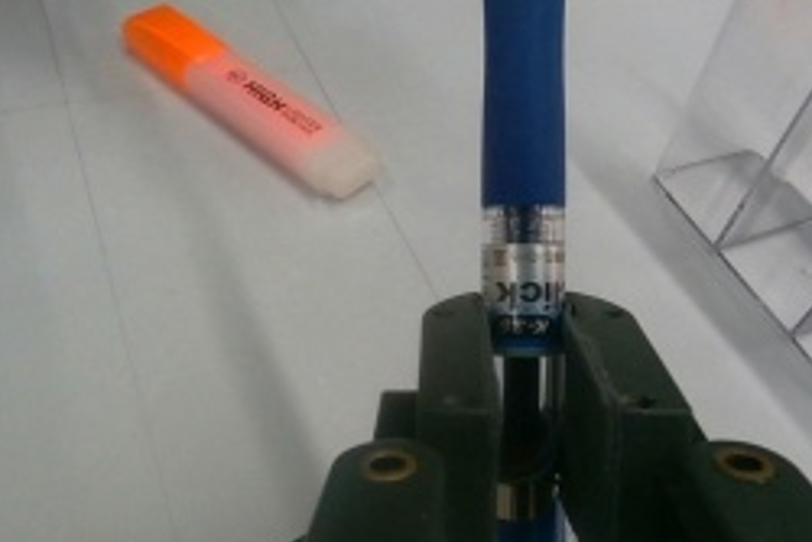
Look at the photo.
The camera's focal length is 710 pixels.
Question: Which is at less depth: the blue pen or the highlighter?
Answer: blue pen

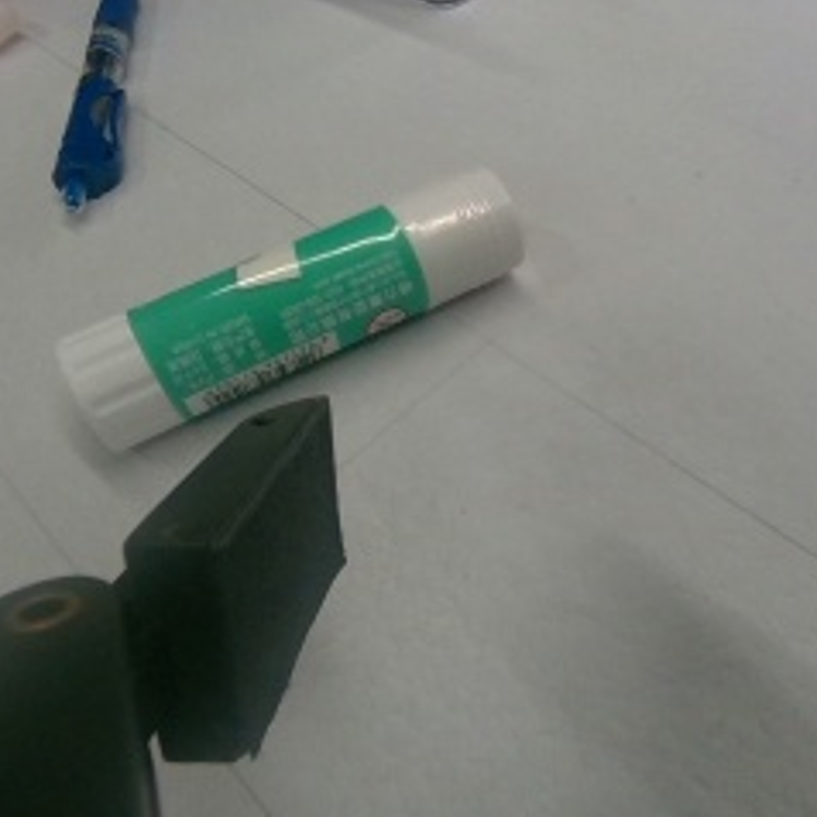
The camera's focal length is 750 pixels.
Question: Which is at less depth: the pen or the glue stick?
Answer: glue stick

